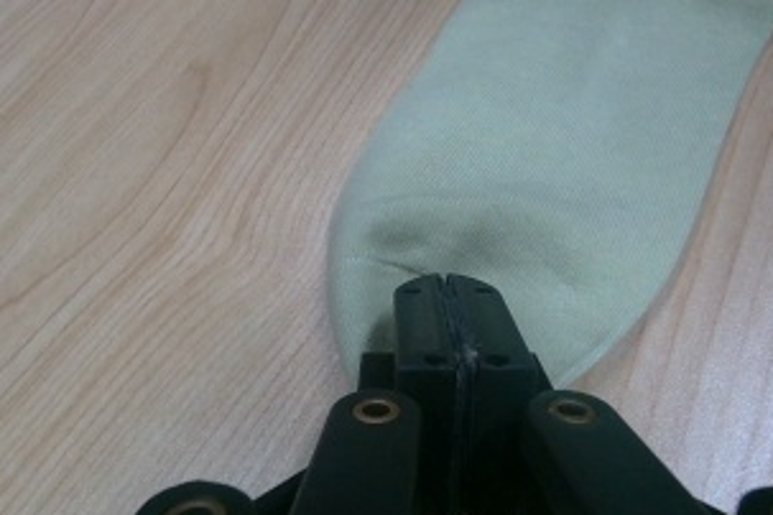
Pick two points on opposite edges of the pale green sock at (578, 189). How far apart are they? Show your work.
Physical span ~ 7.5 cm
Edges: (394, 109), (684, 236)
Apparent span = sqrt((684 - 394)**2 + (236 - 109)**2) = 317 px
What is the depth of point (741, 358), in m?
0.11
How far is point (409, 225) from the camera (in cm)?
10.8
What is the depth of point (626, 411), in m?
0.10
